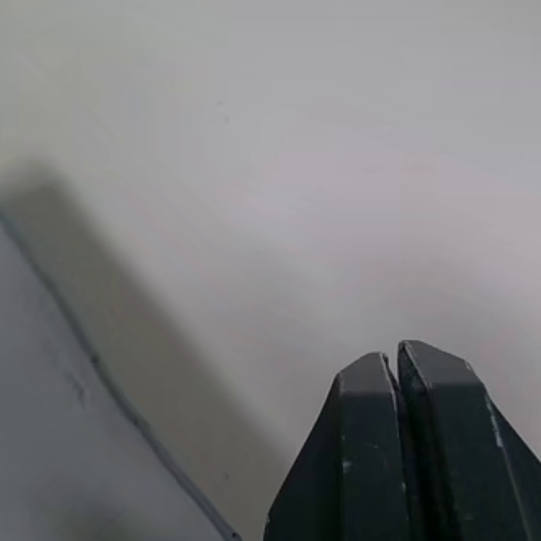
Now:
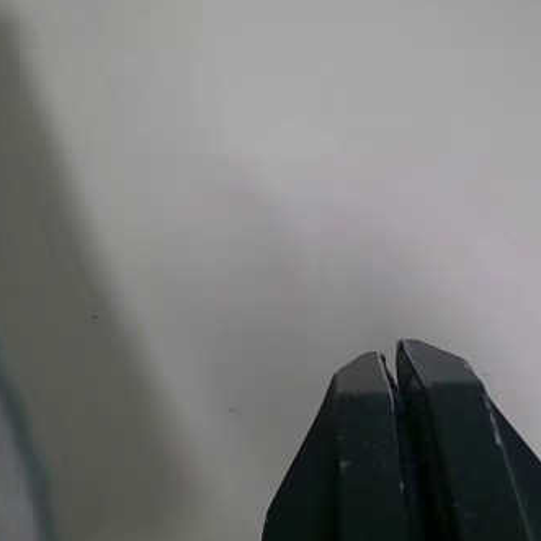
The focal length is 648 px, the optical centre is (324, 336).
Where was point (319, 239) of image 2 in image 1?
[434, 301]
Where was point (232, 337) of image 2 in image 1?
hidden
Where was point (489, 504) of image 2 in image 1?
on the gripper
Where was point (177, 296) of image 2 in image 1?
hidden
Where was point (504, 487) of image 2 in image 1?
on the gripper
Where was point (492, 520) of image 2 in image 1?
on the gripper
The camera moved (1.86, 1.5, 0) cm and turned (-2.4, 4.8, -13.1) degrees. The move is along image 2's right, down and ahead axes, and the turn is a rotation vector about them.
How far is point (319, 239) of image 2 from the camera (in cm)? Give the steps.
In image 1: (434, 301)
Lens distortion: small
Corrected for the turn = (434, 301) rotated by (2.4, -4.8, 13.1) degrees = (388, 294)
Parallax in x = 388 - 319 = 69 px
Pixels from centre = 388 - 324 = 64 px
Depth = (focal length × move right - pixels from centre × move ahead) / parallax = (648 × 1.86 - 64 × 0) / 69 = (1205.28 - 0) / 69 = 1205.28 / 69 = 17.5 cm
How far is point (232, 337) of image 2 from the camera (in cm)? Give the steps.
In image 1: hidden, so can't triangulate
Depth by eye ≈ 15.0 cm
